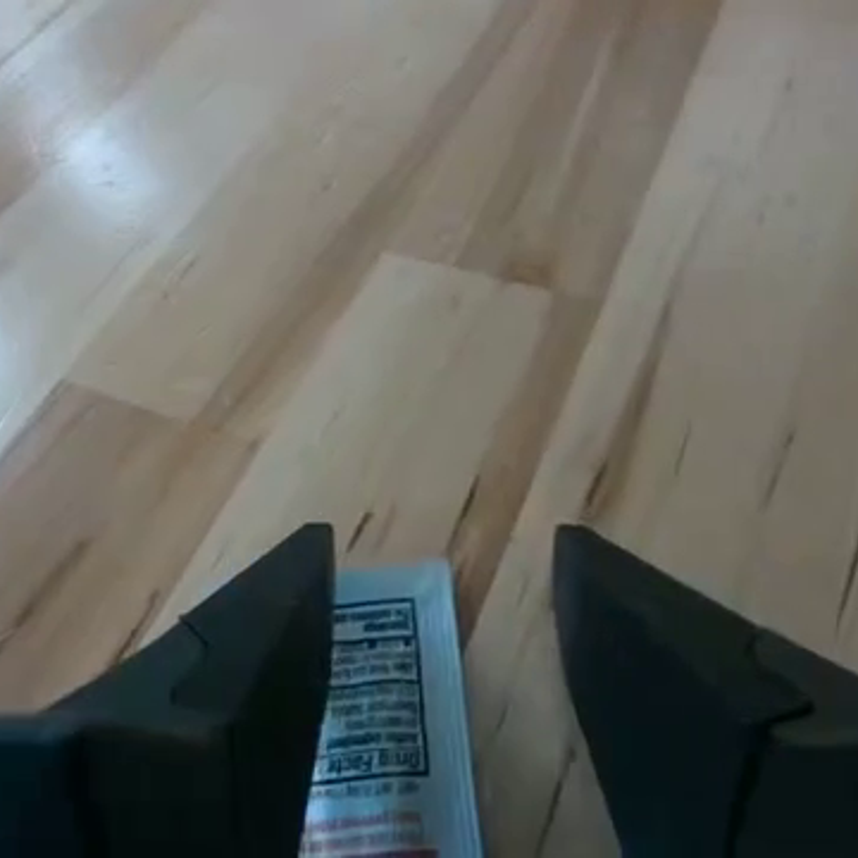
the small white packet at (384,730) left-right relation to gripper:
left
